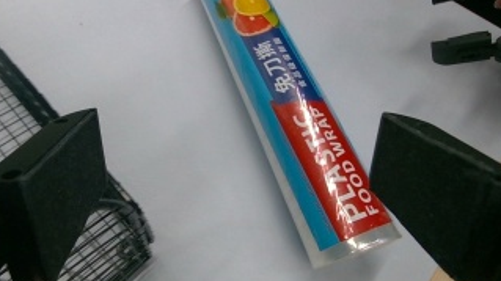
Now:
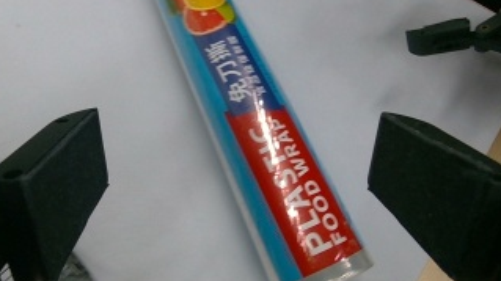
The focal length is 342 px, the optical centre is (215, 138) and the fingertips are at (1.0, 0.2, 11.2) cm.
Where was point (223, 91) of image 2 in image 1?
[269, 84]
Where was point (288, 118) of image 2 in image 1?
[326, 108]
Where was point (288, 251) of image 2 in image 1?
[326, 219]
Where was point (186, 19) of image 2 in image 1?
[235, 22]
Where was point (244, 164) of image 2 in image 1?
[286, 144]
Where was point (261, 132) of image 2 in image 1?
[303, 118]
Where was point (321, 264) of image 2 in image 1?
[356, 231]
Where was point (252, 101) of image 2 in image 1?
[295, 92]
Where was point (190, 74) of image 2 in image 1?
[237, 69]
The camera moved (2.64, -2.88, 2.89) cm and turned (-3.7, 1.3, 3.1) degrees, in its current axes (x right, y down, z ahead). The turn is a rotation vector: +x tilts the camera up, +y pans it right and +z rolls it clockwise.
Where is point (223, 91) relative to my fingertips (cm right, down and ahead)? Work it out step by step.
In image 1: (269, 84)
Lens distortion: small
Corrected for the turn = (269, 84) rotated by (3.7, -1.3, -3.1) degrees = (258, 59)
Disparity in x = 258 - 223 = 35 px
Pixels from centre = 258 - 215 = 43 px
Depth = (focal length * move right - pixels from centre * move ahead) / disparity = (342 * 2.64 - 43 * 2.89) / 35 = (902.88 - 124.27) / 35 = 778.61 / 35 = 22.2 cm
Right of the camera = (x - centre x) * depth / focal length = (223 - 215) * 22.2 / 342 = 0.5 cm
Down from the camera = (y - centre y) * depth / focal length = (91 - 138) * 22.2 / 342 = -3.1 cm
From the fingertips = (right, down, depth) - fingertips = (0.5, -3.1, 22.2) - (1.0, 0.2, 11.2) = (-0.5, -3.3, 11.0) cm
Would the fingertips close on that exact spot? no
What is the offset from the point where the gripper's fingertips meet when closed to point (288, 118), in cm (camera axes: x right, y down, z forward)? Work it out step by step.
In image 1: (326, 108)
Lens distortion: small
Corrected for the turn = (326, 108) rotated by (3.7, -1.3, -3.1) degrees = (316, 80)
Disparity in y = 80 - 118 = -38 px
Pixels from centre = 80 - 138 = -58 px
Depth = (focal length * move down - pixels from centre * move ahead) / disparity = (342 * (-2.88) - (-58) * 2.89) / (-38) = (-984.96 - (-167.62)) / (-38) = -817.34 / (-38) = 21.5 cm
Right of the camera = (x - centre x) * depth / focal length = (288 - 215) * 21.5 / 342 = 4.6 cm
Down from the camera = (y - centre y) * depth / focal length = (118 - 138) * 21.5 / 342 = -1.3 cm
From the fingertips = (right, down, depth) - fingertips = (4.6, -1.3, 21.5) - (1.0, 0.2, 11.2) = (3.6, -1.5, 10.3) cm
Would the fingertips close on that exact spot? no
